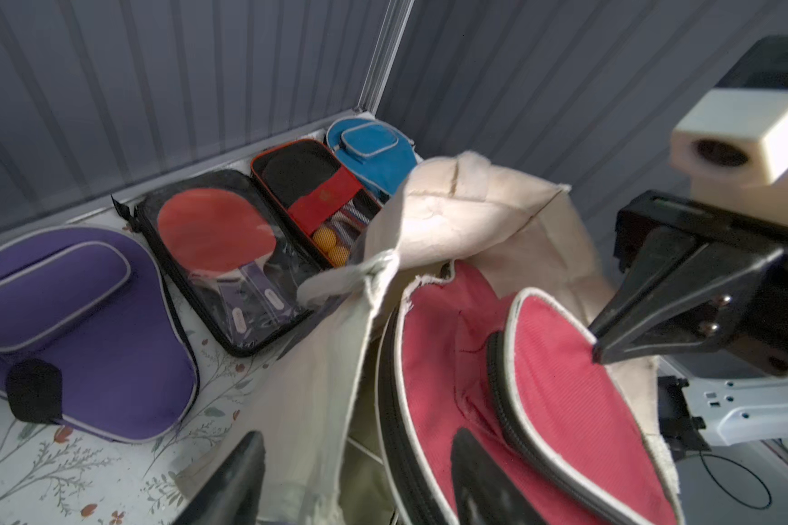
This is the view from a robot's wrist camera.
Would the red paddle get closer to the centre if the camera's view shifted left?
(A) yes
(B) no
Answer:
A
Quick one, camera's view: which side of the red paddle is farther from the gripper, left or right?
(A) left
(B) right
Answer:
A
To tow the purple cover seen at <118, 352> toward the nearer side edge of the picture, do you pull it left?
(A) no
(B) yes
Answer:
B
